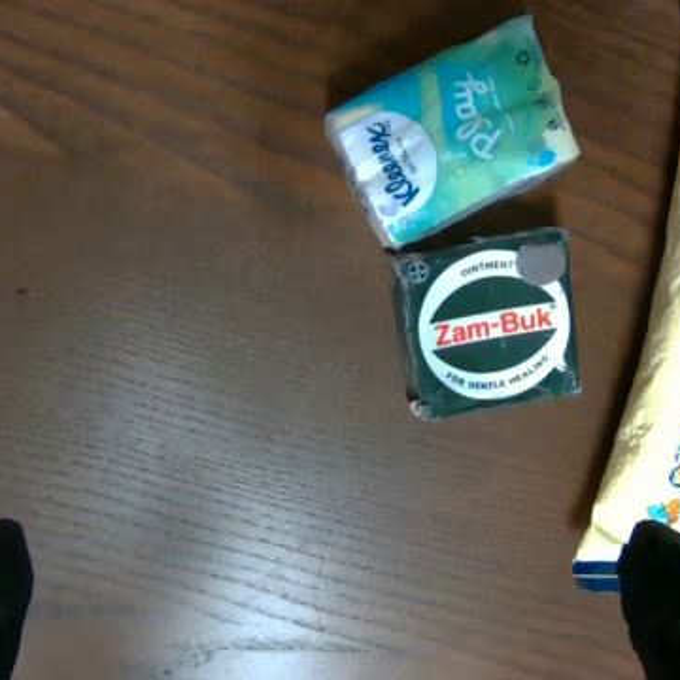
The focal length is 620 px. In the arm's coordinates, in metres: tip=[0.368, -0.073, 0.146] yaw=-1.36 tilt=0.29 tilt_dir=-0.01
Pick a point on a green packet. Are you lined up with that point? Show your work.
Green packet: pixel (452, 135)
Spot straight below the gripper: (293, 357)
Gap right in the image ~ 0.051 m
Gap up in the image ~ 0.082 m
Image right, in the arm's axes = (cos(yaw), sin(yaw)) = (cos(-1.36), sin(-1.36)) = (0.209, -0.978)
Image up, in the arm's axes = (-sin(yaw), cos(yaw)) = (0.978, 0.209)
Move = gap right * image right + gap up * image up = 0.051 * (0.209, -0.978) + 0.082 * (0.978, 0.209) = (0.091, -0.033) m
Goal = tip + move = (0.368, -0.073) + (0.091, -0.033) = (0.459, -0.106) m
Length of the move = sqrt(0.091**2 + (-0.033)**2) = 0.097 m
Lined up (within 0.02 m)? 0.097 >= 0.02, so no
